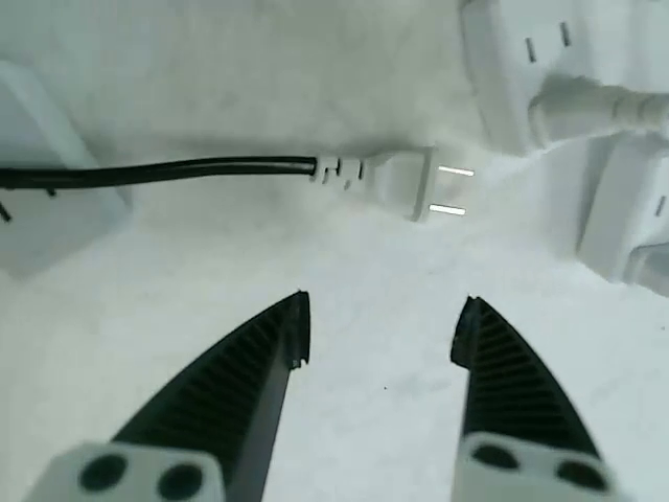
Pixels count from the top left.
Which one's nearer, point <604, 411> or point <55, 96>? Looking at point <604, 411> and point <55, 96>, what sits nearer the lens is point <55, 96>.
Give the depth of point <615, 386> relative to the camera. Along the camera's viewing axis, point <615, 386> is 21.0 cm out.
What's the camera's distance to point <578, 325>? Looking through the camera, point <578, 325> is about 19.6 cm away.
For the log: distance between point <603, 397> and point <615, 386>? Point <615, 386> lies at a distance from point <603, 397> of about 0.7 cm.
